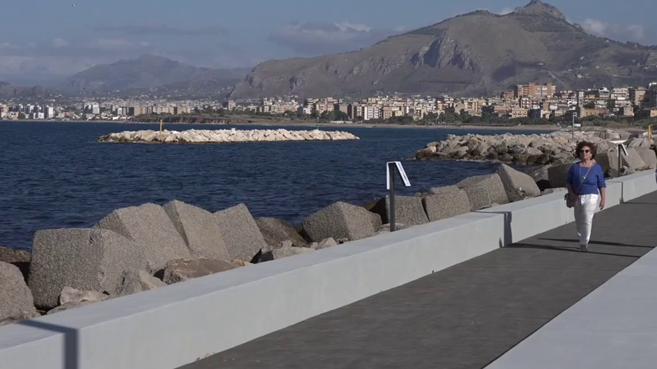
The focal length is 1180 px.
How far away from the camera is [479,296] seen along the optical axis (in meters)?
9.66

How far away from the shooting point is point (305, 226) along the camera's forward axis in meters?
18.8

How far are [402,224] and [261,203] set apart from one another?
19719mm

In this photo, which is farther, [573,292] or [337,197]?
[337,197]

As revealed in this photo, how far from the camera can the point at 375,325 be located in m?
8.31

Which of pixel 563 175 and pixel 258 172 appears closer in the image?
pixel 563 175

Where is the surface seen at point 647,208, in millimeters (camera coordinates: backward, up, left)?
(-19226, -401, -5223)

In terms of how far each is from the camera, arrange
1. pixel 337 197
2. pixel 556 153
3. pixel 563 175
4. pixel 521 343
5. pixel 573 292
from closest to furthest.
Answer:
pixel 521 343
pixel 573 292
pixel 563 175
pixel 337 197
pixel 556 153

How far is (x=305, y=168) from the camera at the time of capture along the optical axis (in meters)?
63.6

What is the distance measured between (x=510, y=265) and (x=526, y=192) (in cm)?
1535

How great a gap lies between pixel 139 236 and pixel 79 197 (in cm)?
2800

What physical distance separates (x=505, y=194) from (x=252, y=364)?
17972 mm

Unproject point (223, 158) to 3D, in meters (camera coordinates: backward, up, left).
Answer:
(-80.00, 1.78, 7.11)

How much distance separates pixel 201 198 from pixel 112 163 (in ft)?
99.1

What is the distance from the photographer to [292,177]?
53951 mm

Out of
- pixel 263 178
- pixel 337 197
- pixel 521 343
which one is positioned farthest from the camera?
pixel 263 178

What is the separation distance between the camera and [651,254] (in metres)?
11.0

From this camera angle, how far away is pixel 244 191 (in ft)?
145

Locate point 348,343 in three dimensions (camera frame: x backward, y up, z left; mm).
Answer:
(-7636, -1024, -130)

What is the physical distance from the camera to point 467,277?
35.4 feet

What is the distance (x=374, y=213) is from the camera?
936 inches

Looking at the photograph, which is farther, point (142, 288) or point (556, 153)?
point (556, 153)

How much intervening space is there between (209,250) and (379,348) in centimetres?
833
